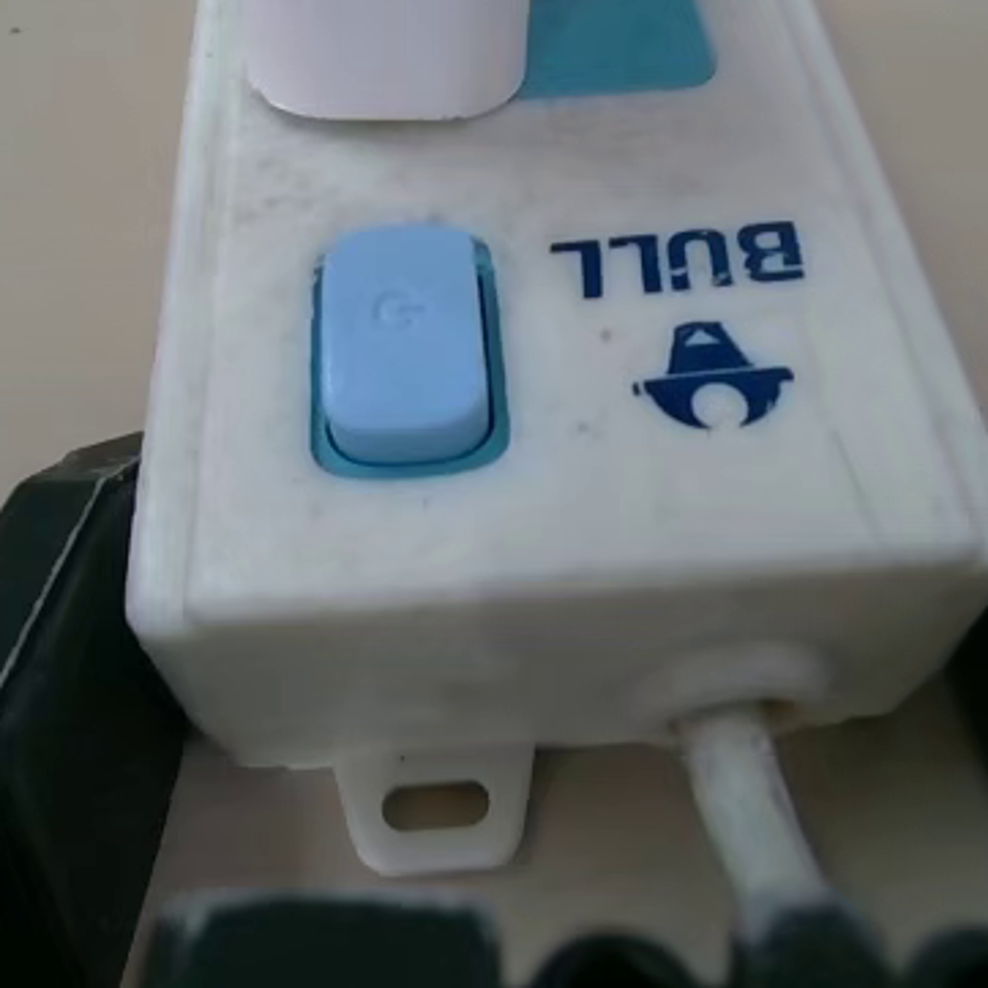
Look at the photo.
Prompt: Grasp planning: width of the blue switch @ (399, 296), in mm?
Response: 11 mm

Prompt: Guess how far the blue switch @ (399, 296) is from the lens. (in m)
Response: 0.073 m

